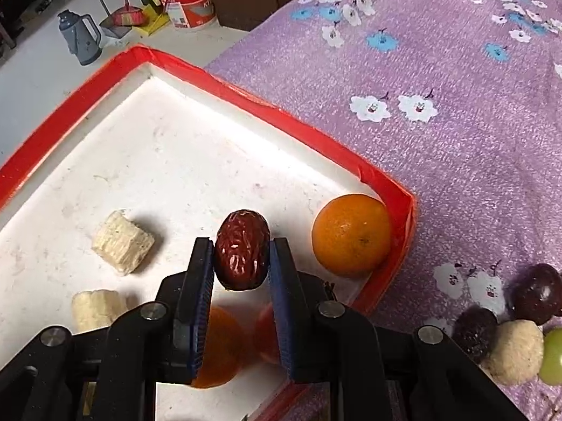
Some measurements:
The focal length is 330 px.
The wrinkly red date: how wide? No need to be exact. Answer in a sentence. The real-world width of the wrinkly red date is close to 2 centimeters.
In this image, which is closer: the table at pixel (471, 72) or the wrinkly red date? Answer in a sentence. Checking the table against the wrinkly red date, the one with less depth is the wrinkly red date.
